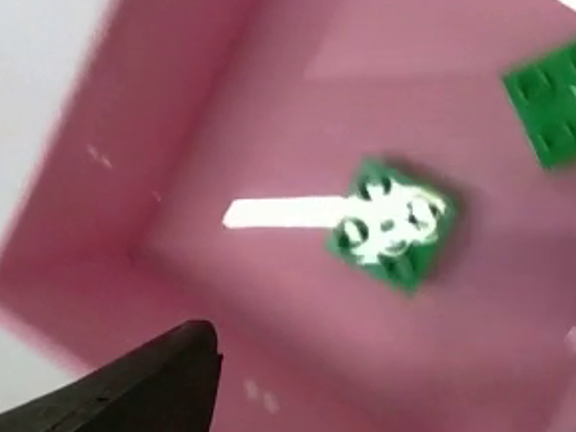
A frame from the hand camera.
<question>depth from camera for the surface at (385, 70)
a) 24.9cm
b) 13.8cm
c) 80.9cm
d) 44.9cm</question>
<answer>a)</answer>
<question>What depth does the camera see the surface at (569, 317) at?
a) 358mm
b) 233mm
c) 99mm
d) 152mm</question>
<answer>b)</answer>
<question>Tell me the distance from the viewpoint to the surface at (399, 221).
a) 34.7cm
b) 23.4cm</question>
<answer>b)</answer>
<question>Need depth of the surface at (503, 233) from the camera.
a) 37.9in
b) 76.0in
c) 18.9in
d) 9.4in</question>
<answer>d)</answer>
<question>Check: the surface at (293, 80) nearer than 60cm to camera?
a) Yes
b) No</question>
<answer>a)</answer>
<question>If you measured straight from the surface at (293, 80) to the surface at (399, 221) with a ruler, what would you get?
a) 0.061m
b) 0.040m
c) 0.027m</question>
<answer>a)</answer>
